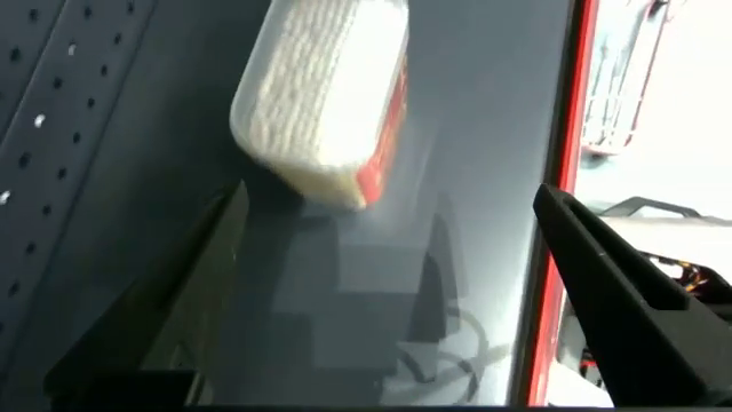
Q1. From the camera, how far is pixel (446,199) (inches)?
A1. ~8.4in

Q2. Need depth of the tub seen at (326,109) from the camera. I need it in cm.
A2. ~14.8cm

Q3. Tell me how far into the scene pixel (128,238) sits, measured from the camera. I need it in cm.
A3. ~24.3cm

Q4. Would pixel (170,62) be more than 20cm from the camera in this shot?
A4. yes

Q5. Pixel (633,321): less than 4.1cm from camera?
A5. no

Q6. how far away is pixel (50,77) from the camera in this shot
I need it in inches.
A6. ~9.4in

